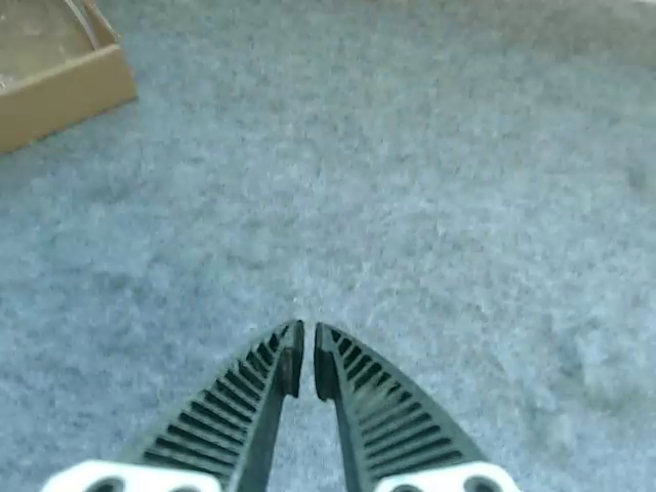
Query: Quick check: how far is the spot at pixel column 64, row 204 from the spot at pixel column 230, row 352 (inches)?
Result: 5.2
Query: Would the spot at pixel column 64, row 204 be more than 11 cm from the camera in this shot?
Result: Yes
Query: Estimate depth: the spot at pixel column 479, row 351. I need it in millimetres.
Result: 249
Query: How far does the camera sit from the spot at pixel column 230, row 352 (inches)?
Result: 9.4
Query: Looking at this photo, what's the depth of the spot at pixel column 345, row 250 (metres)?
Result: 0.271
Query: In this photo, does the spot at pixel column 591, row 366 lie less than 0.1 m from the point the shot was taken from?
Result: No
